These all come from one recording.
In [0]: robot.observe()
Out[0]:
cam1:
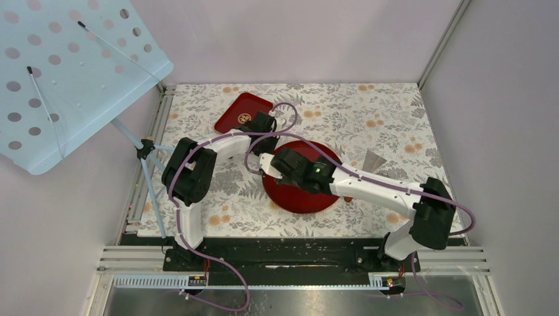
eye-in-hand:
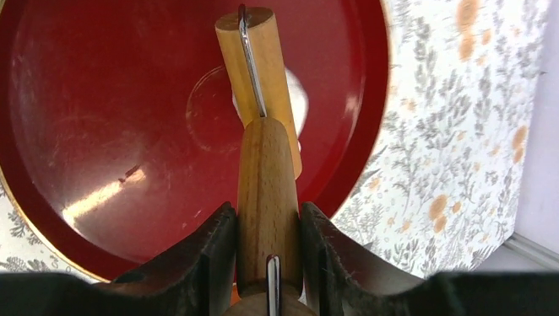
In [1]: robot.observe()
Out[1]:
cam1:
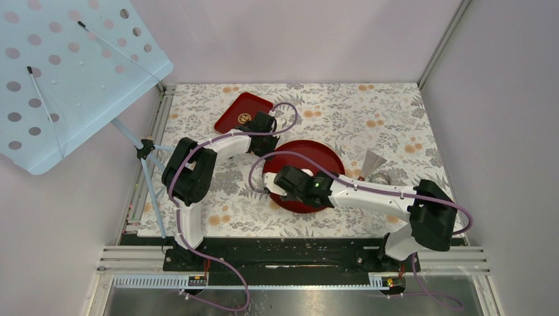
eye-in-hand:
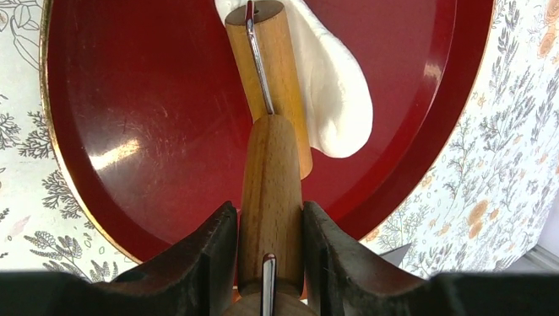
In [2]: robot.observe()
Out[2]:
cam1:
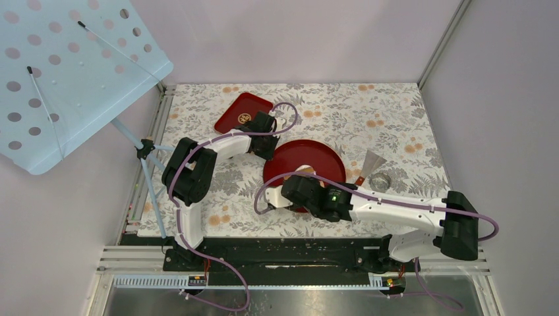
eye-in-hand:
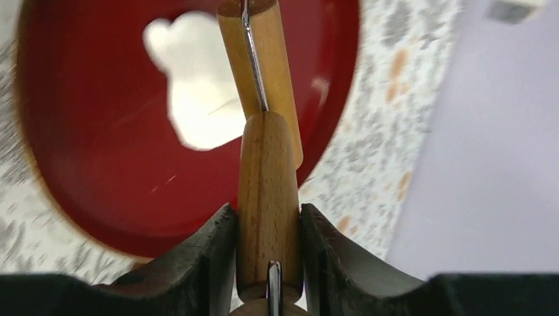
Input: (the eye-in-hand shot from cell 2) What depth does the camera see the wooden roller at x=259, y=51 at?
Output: about 17 cm
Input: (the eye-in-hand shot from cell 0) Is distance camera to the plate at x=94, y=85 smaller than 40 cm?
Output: yes
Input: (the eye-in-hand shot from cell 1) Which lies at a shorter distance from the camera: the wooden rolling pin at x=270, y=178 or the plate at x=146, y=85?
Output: the wooden rolling pin
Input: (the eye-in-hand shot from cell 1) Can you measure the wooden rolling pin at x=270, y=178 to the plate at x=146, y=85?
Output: about 9 cm
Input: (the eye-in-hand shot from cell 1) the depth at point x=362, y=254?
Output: about 9 cm
